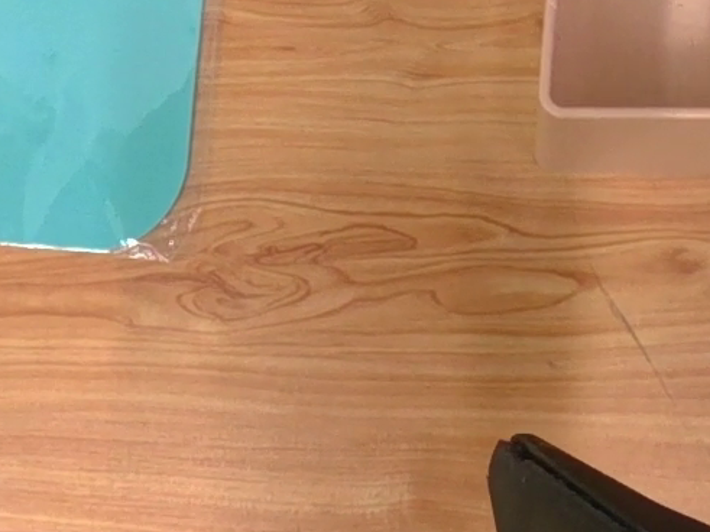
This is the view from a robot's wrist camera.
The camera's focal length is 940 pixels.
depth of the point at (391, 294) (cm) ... 30.6
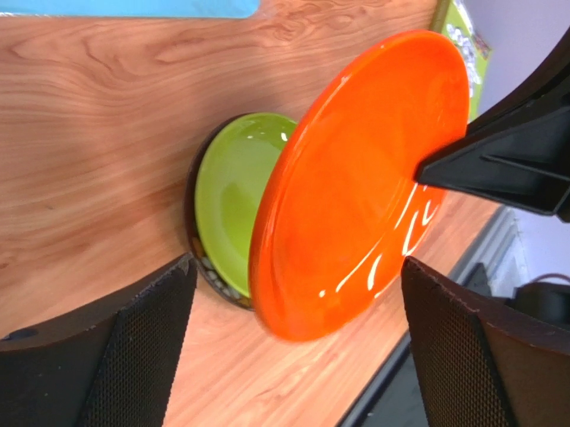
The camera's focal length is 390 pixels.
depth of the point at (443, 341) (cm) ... 10.3
